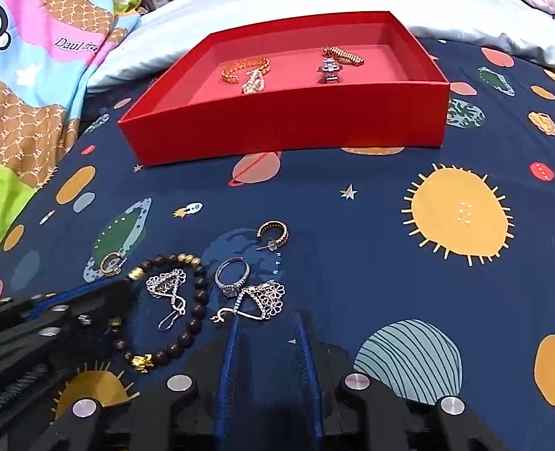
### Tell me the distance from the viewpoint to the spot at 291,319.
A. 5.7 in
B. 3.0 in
A

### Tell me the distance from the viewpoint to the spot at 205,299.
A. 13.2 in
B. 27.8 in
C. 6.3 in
C

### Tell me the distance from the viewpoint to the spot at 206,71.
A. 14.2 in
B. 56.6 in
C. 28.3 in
A

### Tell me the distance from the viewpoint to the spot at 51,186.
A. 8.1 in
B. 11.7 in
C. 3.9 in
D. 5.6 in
B

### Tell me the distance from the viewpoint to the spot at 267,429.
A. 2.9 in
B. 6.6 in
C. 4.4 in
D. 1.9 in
C

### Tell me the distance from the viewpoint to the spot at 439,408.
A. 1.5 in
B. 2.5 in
B

